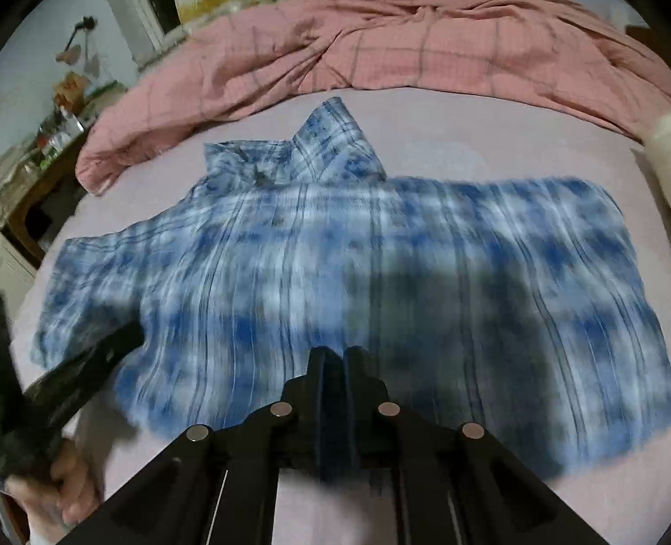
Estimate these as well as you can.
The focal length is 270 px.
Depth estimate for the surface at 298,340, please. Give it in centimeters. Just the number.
12.1
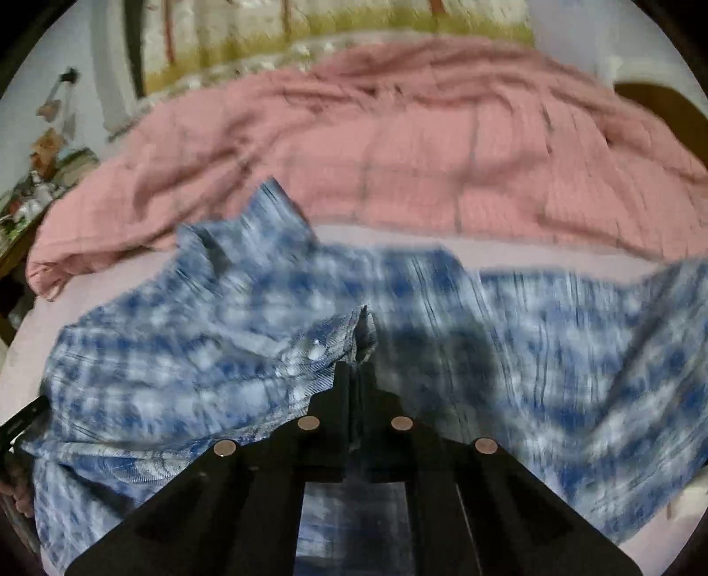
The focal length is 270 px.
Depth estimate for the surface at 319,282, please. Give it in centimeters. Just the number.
22.9
